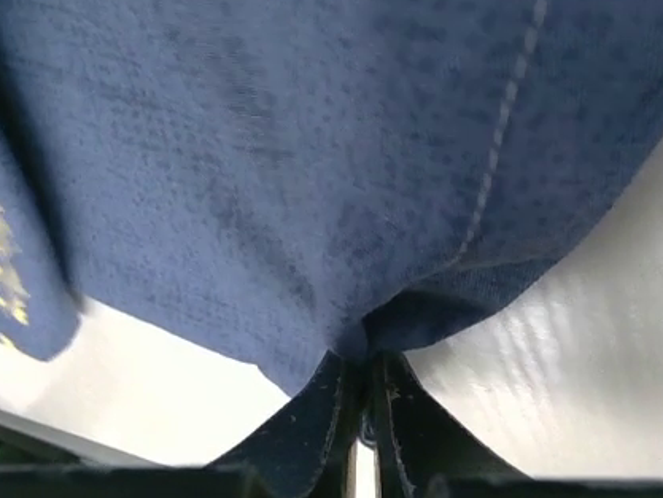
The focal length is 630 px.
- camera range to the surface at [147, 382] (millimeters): 253
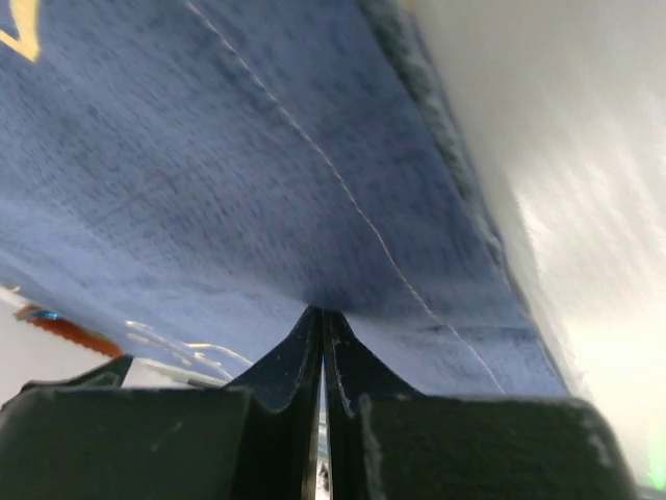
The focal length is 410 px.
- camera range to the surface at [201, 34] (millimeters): 62
